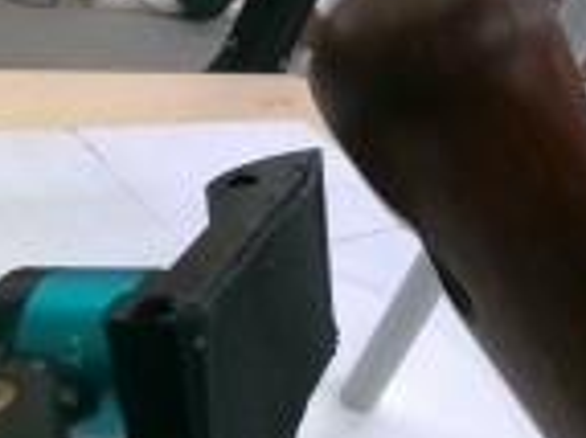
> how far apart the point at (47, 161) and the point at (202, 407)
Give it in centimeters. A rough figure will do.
46 cm.
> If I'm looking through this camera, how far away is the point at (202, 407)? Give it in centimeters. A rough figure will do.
8 cm.
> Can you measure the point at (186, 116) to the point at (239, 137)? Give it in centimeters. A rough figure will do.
4 cm.
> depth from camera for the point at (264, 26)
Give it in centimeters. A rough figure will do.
151 cm.
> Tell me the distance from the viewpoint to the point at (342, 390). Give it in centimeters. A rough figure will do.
43 cm.
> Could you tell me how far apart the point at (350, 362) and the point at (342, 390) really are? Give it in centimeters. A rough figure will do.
2 cm.
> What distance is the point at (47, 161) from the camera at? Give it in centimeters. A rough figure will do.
52 cm.
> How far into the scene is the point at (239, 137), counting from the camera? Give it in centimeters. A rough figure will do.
63 cm.
